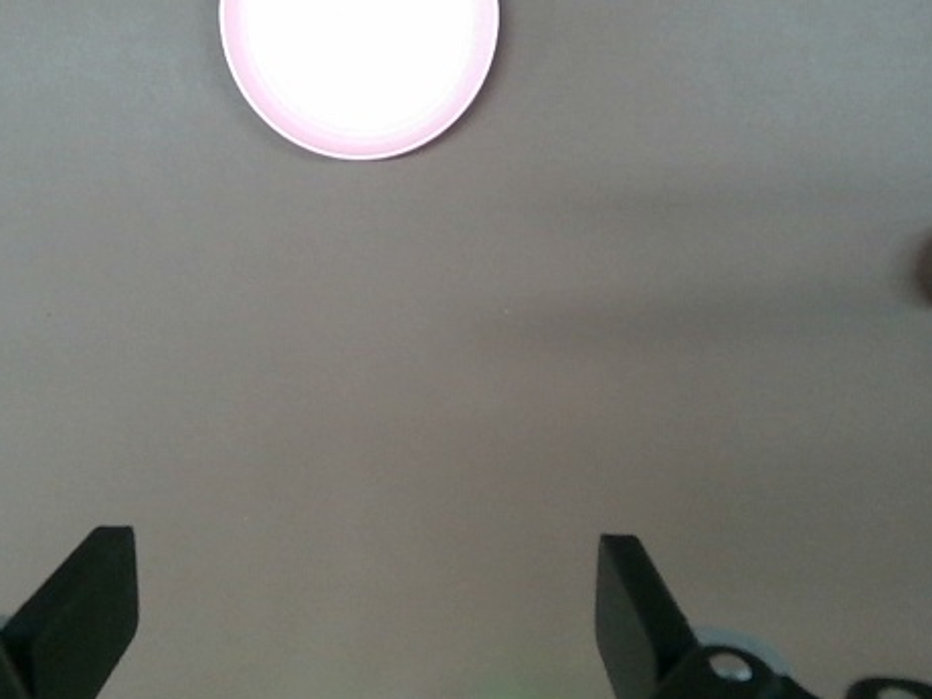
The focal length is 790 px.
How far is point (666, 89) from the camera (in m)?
0.586
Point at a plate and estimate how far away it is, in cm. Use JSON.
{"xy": [358, 13], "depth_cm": 57.1}
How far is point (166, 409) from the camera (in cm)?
64.0
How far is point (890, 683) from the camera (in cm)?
10.0
